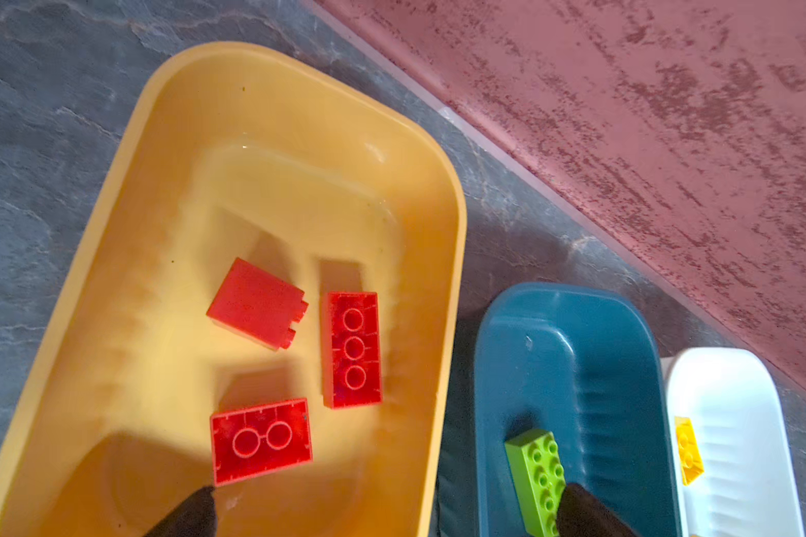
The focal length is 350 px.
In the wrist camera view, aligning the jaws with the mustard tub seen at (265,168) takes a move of 7 centimeters left and 6 centimeters up.
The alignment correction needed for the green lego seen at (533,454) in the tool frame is 11 centimeters right and 11 centimeters down.
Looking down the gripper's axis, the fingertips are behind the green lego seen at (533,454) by 11 centimeters.
